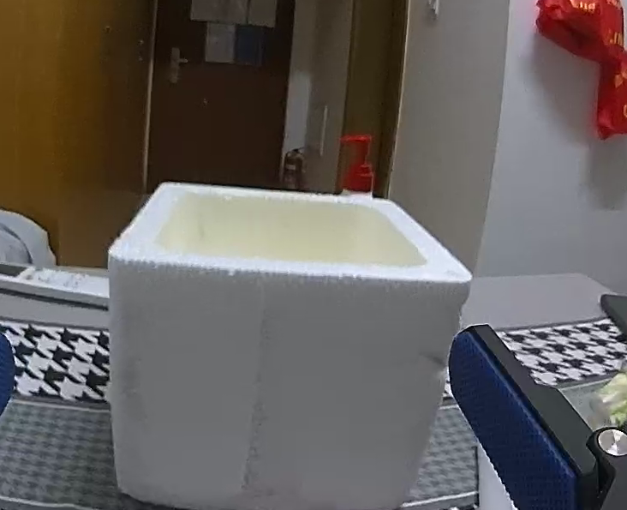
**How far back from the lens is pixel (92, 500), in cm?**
28 centimetres

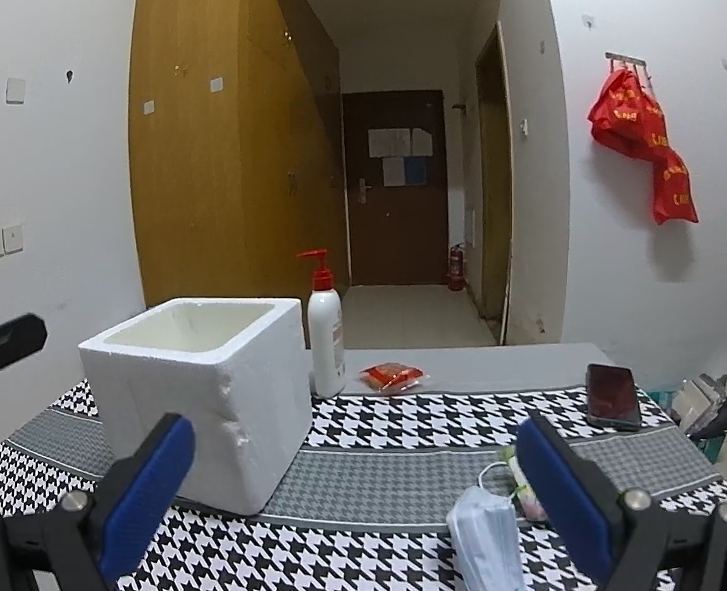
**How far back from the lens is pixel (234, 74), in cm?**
136 centimetres

